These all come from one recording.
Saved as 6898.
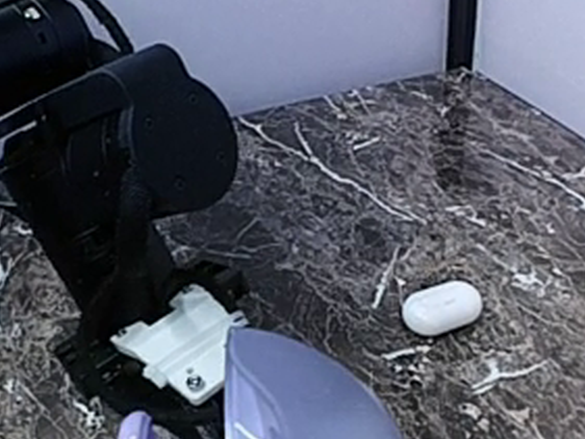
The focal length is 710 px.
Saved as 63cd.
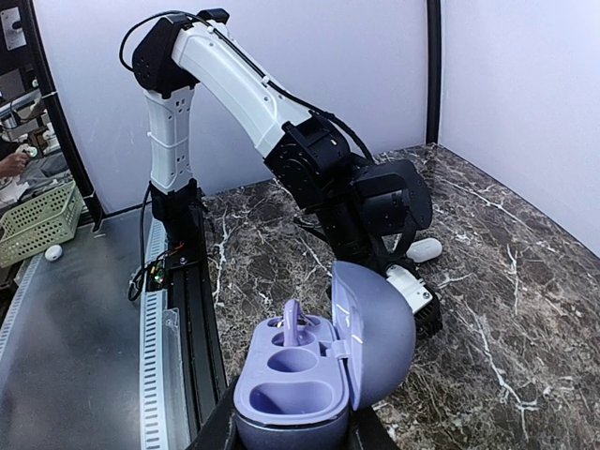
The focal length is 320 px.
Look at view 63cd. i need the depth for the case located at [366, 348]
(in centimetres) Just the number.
6.8

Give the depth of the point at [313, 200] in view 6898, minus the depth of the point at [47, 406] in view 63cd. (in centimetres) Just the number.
35.9

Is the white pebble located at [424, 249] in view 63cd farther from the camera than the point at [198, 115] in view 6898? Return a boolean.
true

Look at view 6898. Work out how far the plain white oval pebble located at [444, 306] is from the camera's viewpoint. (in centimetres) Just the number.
53.3

